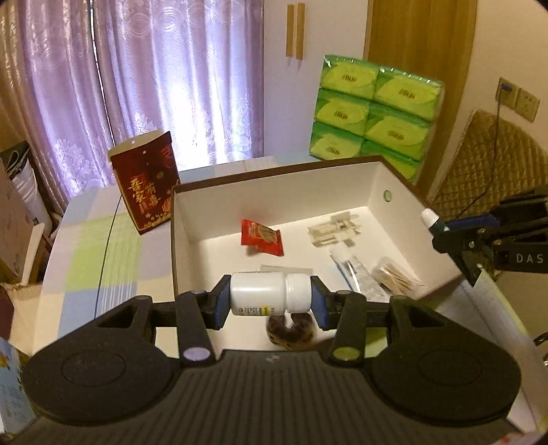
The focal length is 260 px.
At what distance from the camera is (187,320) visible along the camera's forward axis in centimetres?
7.8

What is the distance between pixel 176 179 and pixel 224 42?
100.3 centimetres

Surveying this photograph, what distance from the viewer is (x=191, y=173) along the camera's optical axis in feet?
1.820

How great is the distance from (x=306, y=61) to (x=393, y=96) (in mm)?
473

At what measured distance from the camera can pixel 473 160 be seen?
66.1 cm

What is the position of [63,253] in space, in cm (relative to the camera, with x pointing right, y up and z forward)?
(-40.0, -6.7, 36.7)

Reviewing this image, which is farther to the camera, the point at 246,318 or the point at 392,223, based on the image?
the point at 392,223

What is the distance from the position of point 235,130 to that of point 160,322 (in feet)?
4.536

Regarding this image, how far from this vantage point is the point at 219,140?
4.535ft

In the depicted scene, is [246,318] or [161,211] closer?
[246,318]

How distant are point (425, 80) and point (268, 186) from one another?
36.3 centimetres

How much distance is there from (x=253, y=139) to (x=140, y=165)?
1153 mm

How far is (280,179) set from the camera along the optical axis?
37.2 cm

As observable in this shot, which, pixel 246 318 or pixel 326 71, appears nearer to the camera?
pixel 246 318

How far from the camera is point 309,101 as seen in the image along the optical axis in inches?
32.71

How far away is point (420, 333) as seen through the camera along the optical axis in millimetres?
62

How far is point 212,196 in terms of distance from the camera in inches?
14.07

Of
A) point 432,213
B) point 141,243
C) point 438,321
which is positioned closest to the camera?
point 438,321

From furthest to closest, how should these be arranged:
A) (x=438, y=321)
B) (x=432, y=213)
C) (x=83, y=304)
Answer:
(x=83, y=304) → (x=432, y=213) → (x=438, y=321)

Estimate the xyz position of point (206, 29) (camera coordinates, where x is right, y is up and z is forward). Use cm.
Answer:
(-31.6, 90.9, 94.9)

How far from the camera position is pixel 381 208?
0.432 metres

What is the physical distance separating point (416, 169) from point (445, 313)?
28.2 cm

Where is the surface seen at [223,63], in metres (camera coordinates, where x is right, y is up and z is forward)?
(-0.242, 0.775, 1.088)
